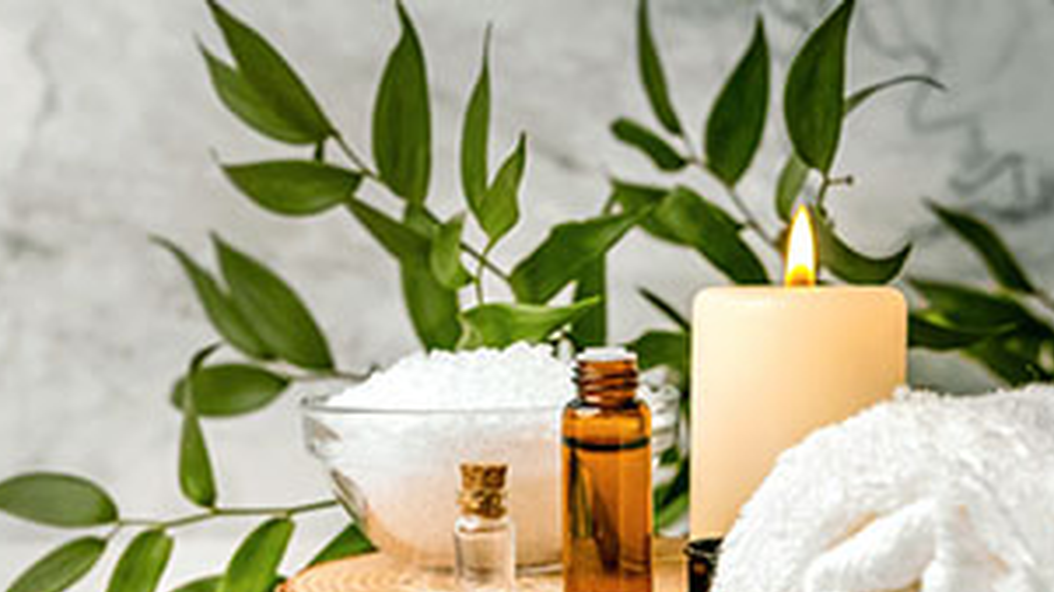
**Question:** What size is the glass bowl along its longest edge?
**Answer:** 4.0 inches

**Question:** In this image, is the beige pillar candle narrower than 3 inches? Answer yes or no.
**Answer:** Yes

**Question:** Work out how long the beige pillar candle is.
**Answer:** 3.2 inches

